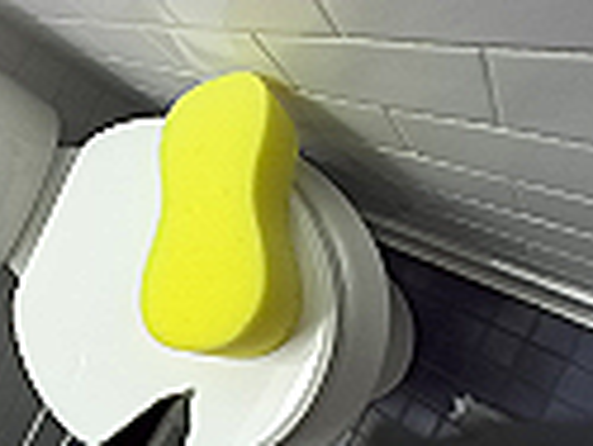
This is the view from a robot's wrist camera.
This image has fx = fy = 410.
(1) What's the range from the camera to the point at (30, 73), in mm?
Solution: around 685 millimetres
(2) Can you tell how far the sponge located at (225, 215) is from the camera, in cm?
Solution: around 31 centimetres
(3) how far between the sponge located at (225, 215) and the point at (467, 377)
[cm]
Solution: around 54 centimetres
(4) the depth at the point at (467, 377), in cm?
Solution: around 67 centimetres
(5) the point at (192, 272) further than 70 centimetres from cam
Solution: no
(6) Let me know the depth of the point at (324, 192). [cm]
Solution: around 40 centimetres
